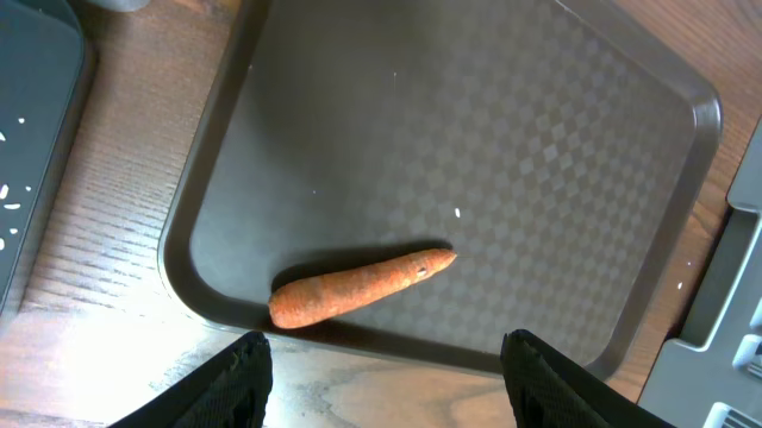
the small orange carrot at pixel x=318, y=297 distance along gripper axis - 12 cm.
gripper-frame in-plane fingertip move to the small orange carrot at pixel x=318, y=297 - Left 4 cm and down 7 cm.
